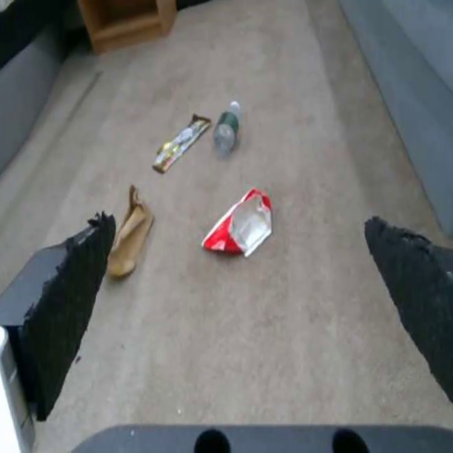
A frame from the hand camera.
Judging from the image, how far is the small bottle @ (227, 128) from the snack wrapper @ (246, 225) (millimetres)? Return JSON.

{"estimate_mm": 263}

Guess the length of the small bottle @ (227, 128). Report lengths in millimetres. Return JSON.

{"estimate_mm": 143}

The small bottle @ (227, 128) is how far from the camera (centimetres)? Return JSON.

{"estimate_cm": 79.6}

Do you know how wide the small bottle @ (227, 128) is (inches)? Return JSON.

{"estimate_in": 2.5}

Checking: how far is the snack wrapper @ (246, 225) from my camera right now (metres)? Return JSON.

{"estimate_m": 0.619}

